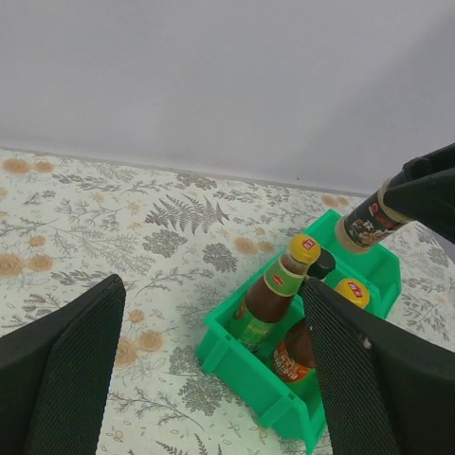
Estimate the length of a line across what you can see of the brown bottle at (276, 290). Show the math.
Physical span ≈ 4.3 cm
Opposite edges: (260, 277), (290, 302)
Apparent span = sqrt((290 - 260)^2 + (302 - 277)^2) = 39 px
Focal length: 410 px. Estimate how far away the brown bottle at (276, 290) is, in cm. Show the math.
Depth = focal length * physical span / apparent span = 410 * 4.3 / 39 = 45.2 cm
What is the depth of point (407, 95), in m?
0.80
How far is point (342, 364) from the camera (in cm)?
10.5
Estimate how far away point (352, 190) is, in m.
0.96
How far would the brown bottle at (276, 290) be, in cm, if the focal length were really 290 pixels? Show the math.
Depth = focal length * physical span / apparent span = 290 * 4.3 / 39 = 32.0 cm
